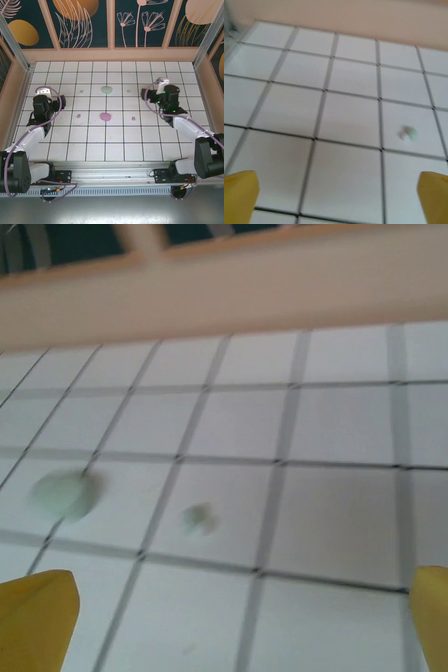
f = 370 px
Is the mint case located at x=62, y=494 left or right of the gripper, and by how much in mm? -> left: 158 mm
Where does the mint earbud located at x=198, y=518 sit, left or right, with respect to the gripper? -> left
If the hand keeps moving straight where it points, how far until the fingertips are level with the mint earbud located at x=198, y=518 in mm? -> 183 mm
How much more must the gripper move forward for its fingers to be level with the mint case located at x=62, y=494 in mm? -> 211 mm
